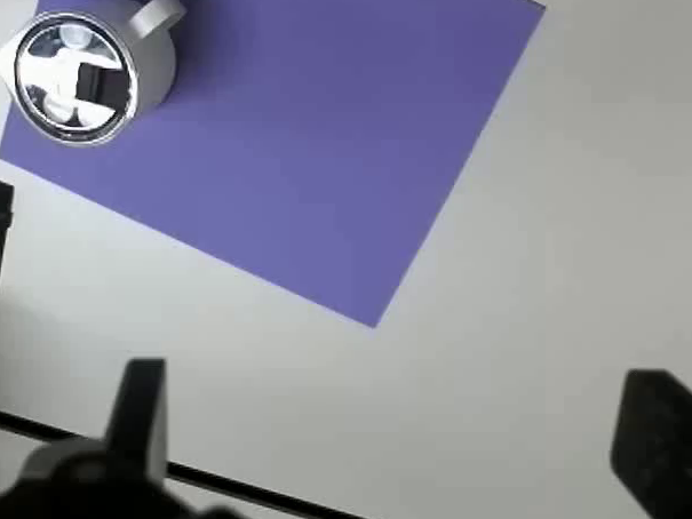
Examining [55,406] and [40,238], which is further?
[55,406]

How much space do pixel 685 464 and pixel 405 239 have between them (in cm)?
50.3

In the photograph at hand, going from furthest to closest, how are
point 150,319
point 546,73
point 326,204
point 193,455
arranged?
point 193,455
point 150,319
point 326,204
point 546,73

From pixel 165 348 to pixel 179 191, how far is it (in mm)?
140

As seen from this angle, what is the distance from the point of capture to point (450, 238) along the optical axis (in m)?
0.64

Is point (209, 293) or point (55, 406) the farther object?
point (55, 406)

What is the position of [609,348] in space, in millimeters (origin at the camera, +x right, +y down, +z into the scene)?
(198, 68, 667)

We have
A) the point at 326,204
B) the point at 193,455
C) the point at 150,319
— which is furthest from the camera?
the point at 193,455

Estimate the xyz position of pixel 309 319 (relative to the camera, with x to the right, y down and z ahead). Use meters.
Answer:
(-0.030, 0.049, 0.676)

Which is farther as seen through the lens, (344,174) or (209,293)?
(209,293)

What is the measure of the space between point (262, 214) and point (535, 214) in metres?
0.20

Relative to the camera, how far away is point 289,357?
69.0 centimetres

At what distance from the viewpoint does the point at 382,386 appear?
0.69m

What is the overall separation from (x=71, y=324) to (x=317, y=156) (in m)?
0.26

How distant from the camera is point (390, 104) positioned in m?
0.61

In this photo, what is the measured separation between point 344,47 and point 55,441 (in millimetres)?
433

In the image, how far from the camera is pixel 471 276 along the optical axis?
0.65 meters

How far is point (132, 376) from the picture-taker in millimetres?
141

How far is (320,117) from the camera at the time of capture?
61.4 cm

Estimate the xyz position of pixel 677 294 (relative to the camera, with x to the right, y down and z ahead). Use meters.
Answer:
(0.239, 0.027, 0.648)

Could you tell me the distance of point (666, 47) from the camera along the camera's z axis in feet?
1.92

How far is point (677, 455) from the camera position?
146mm

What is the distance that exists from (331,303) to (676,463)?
0.53 metres
